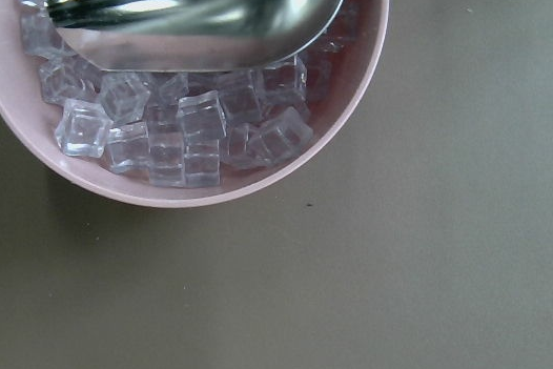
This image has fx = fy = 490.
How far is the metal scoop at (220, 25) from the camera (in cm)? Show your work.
Physical size ≈ 13.6 cm
Endpoints: (53, 25), (327, 25)
Size in pixels = 327 - 53 = 274 px
Distance from the camera = focal length * physical size / size in pixels = 490 * 13.6 / 274 = 24.3 cm
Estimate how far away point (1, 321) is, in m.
0.328
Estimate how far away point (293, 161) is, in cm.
22.5
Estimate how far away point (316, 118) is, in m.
0.261
